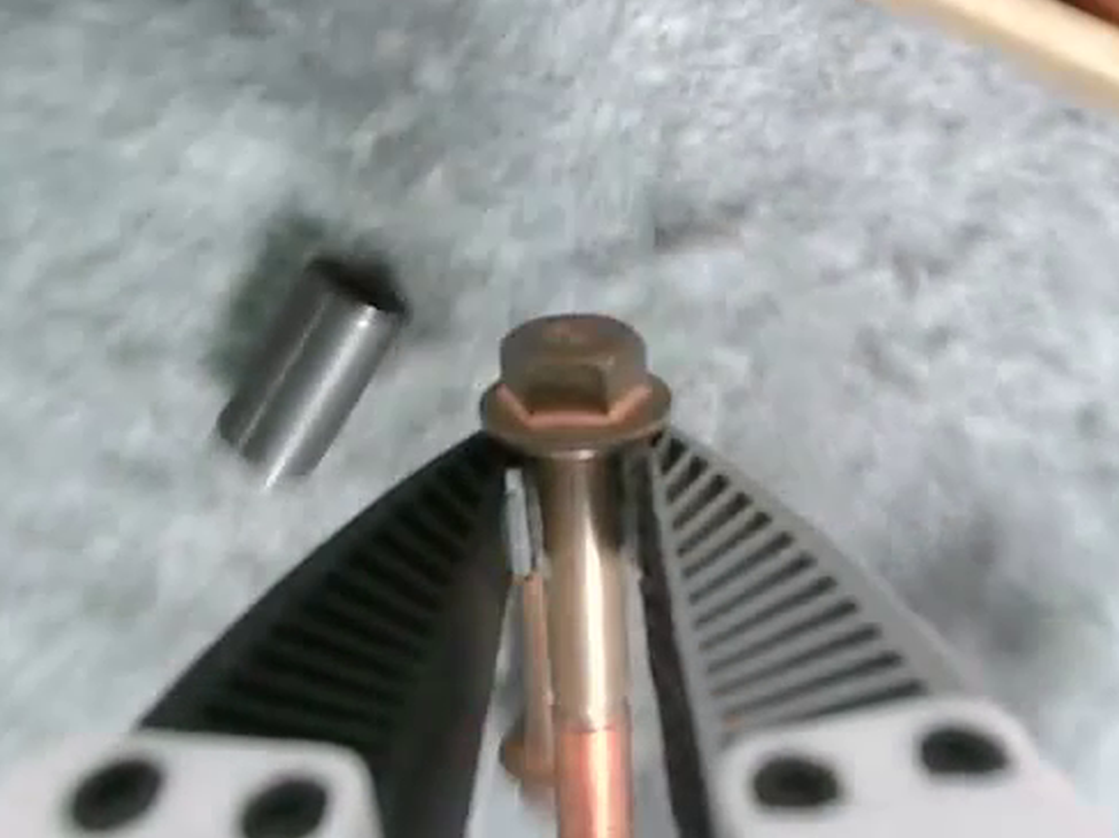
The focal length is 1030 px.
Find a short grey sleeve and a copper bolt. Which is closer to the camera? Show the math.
Short grey sleeve: pixel (313, 368), depth ≈ 15.7 cm
Copper bolt: pixel (575, 430), depth ≈ 11.8 cm
Comparison: 11.8 < 15.7
Closer to the camera: copper bolt
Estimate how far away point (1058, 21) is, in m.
0.107
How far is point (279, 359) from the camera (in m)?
0.157
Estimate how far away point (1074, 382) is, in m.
0.178
